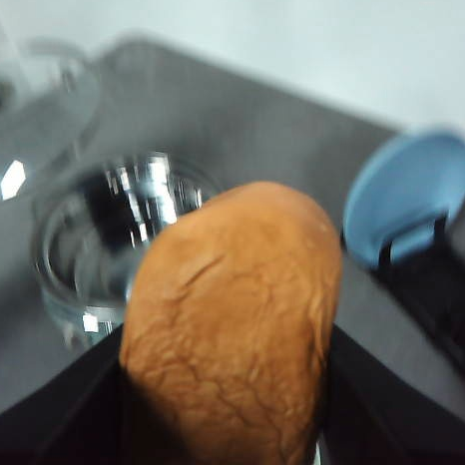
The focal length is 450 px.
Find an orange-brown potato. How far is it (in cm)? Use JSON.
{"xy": [232, 305], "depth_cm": 8.5}
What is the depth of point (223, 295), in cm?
8.6
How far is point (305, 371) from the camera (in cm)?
8.8
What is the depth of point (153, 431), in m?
0.09
